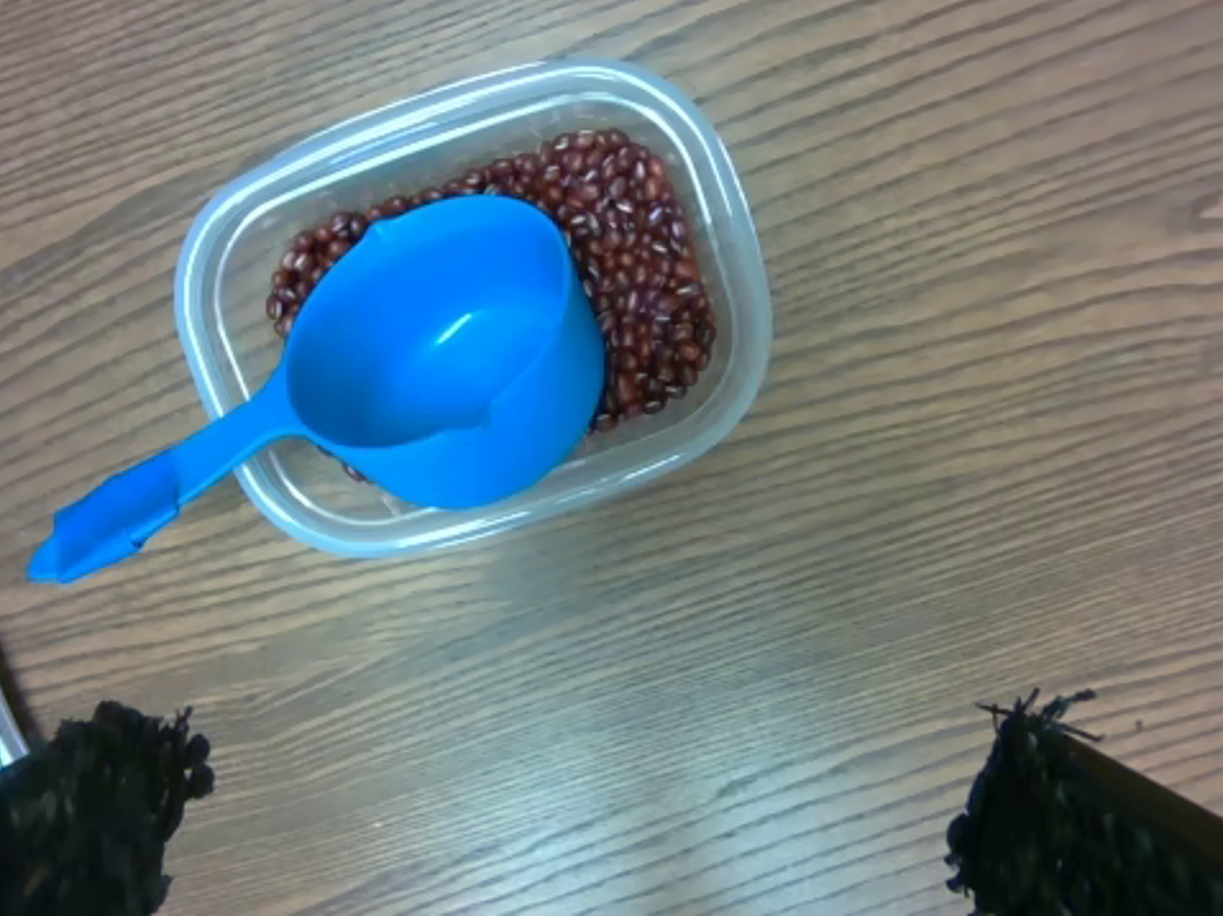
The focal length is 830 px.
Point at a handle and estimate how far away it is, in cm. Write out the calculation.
Location: (108, 523)
Opposite edges: (31, 576), (288, 404)
Span in pixels = √((288 - 31)² + (576 - 404)²) = 309 px
True span ≈ 8.7 cm
Depth = focal length · true span / span in pixels = 830 · 8.7 / 309 = 23.4 cm
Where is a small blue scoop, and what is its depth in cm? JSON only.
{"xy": [436, 379], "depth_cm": 26.7}
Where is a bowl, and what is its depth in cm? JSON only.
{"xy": [392, 152], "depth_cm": 23.0}
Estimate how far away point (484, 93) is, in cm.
22.3
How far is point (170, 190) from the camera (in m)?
0.29
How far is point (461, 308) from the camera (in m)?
0.26
